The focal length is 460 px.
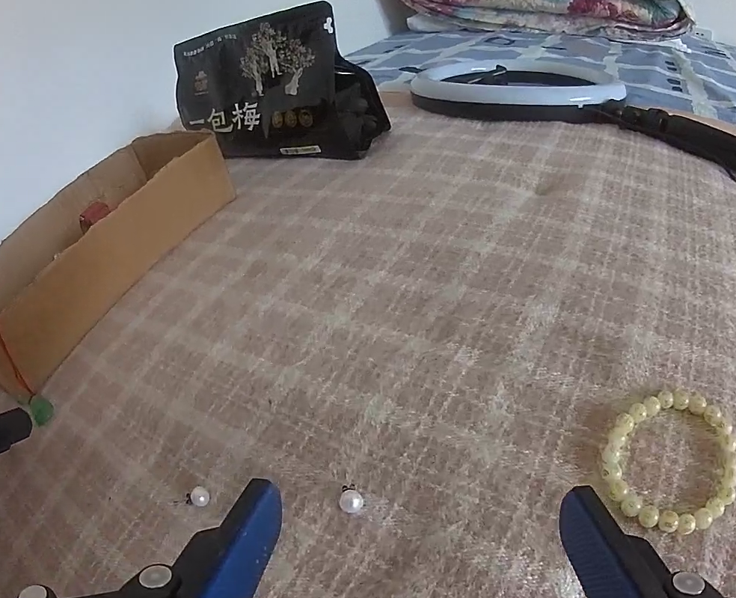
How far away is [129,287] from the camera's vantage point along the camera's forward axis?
12.51 inches

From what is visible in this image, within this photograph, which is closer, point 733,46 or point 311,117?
point 311,117

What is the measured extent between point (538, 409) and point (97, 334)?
0.939ft

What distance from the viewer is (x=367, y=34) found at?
1040mm

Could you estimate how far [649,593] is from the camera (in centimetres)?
5.6

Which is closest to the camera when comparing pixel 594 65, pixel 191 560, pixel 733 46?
pixel 191 560

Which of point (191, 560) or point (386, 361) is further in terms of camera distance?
point (386, 361)

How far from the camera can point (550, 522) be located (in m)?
0.135

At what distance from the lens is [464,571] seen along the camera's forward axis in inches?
5.12

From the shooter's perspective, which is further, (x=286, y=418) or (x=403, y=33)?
(x=403, y=33)

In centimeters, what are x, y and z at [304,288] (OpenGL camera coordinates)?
(-3.6, 0.6, -26.4)

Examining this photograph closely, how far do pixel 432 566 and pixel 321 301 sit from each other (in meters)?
0.154

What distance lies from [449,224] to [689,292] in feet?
0.489

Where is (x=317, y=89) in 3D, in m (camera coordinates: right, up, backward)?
(-0.047, 0.183, -0.370)

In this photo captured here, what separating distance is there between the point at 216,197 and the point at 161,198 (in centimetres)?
5.7

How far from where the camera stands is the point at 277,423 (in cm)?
19.4

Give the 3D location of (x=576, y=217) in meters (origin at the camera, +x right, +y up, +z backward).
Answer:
(0.129, 0.055, -0.267)

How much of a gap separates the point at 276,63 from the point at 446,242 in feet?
0.837

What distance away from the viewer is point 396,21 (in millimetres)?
1123

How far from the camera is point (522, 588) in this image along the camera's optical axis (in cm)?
12.0

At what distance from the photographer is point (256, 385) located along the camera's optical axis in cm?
21.4

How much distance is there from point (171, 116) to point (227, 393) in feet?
2.071

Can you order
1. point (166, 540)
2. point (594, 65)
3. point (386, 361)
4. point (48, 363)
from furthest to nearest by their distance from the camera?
point (594, 65) → point (48, 363) → point (386, 361) → point (166, 540)
